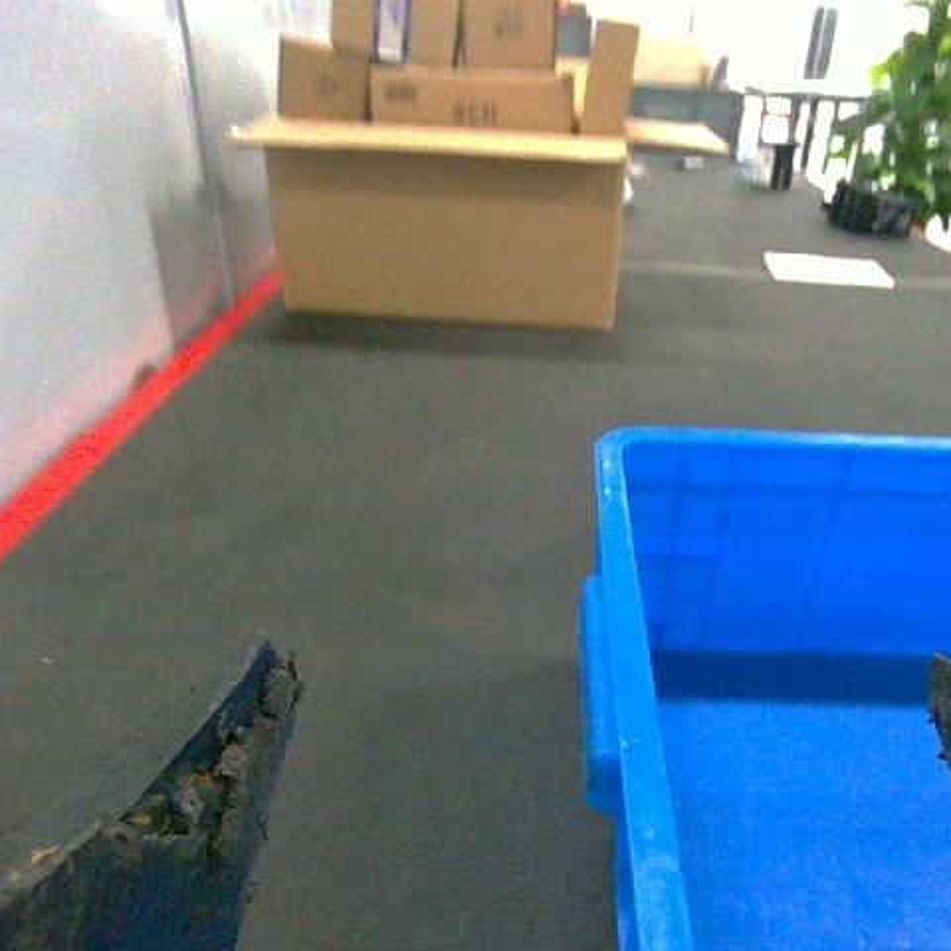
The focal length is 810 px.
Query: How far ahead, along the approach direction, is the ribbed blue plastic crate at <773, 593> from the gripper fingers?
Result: 317 millimeters
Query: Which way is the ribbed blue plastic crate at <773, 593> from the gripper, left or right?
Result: Right
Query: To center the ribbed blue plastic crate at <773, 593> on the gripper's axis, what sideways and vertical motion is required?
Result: Right by 126 millimeters, then down by 233 millimeters
